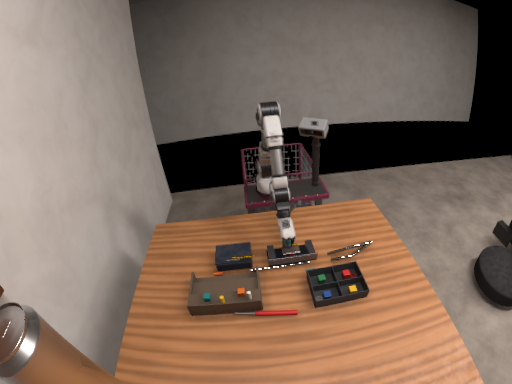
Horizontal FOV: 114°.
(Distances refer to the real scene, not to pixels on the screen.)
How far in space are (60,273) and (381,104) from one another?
6088 mm

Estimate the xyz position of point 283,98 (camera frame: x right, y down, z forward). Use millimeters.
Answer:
(554, -1883, 4929)

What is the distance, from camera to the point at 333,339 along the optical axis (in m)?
0.776

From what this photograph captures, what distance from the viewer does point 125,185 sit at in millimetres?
1951

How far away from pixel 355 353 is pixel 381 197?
2508mm

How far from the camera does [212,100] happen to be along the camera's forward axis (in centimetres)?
483.6

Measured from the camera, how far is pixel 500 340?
109.5 centimetres

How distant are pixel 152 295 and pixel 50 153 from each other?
912 millimetres

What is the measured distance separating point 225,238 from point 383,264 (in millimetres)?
782

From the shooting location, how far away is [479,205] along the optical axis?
2460mm

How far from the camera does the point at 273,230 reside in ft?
4.310

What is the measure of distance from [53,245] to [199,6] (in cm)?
464.6

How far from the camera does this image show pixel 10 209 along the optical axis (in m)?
0.738

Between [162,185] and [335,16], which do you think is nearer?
[162,185]

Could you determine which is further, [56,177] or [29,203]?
[56,177]

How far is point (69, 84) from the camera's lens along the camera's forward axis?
1189mm

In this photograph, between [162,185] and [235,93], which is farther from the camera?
[235,93]

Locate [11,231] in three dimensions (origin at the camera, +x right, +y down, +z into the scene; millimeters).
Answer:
(-1034, 167, 728)

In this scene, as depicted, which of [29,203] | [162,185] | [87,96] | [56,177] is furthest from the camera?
[162,185]

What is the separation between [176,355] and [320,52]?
205.36 inches

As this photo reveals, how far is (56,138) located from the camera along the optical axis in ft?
3.595

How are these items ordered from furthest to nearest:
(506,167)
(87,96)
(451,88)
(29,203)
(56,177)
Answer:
(451,88) > (506,167) > (87,96) > (56,177) > (29,203)

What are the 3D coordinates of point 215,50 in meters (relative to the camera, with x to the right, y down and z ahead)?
(-0.765, -2.671, 4.312)
